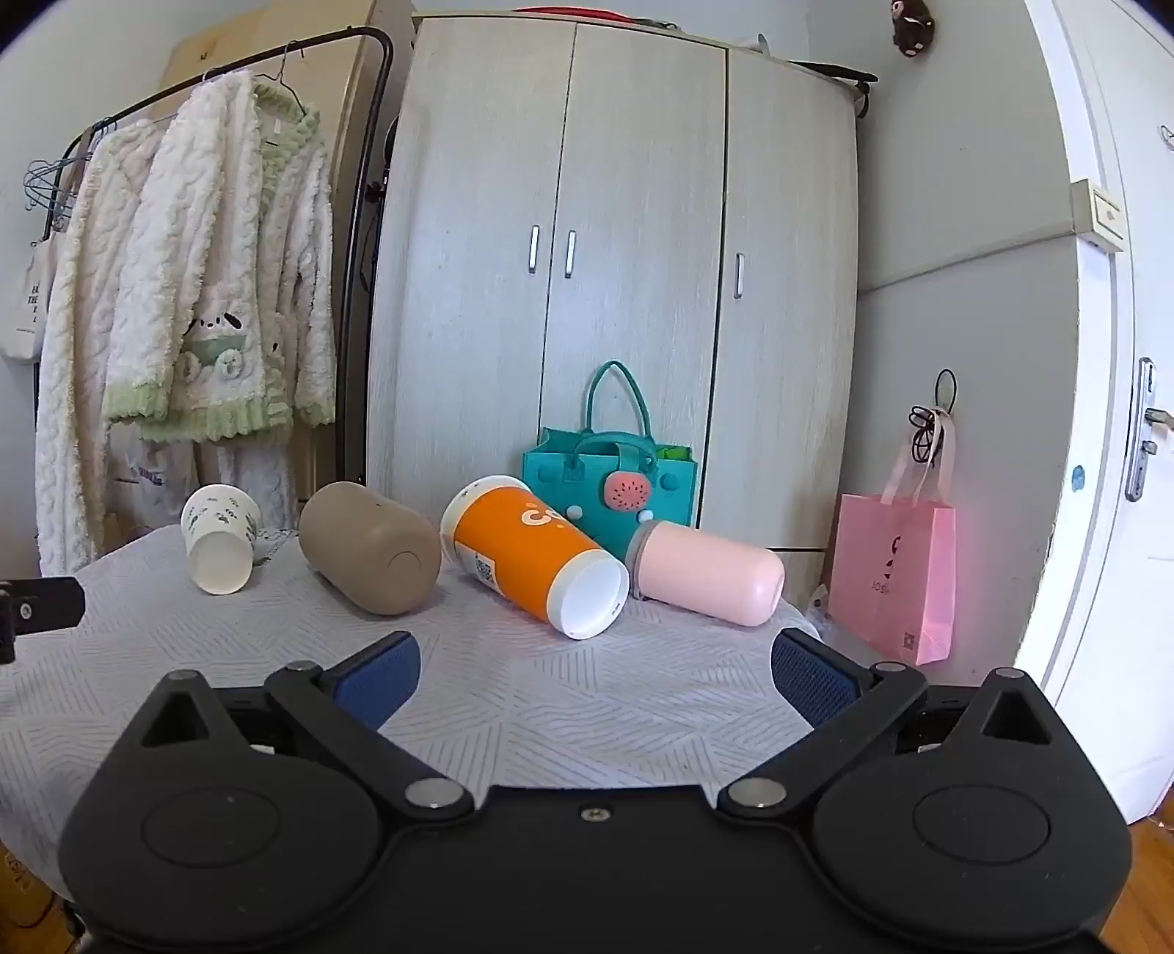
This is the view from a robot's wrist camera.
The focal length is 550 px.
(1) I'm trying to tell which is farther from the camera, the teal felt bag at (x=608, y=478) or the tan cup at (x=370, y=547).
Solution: teal felt bag
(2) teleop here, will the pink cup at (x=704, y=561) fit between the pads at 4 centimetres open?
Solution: no
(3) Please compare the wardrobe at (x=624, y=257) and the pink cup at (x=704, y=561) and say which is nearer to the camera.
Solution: pink cup
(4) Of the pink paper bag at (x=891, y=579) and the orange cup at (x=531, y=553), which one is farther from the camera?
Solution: pink paper bag
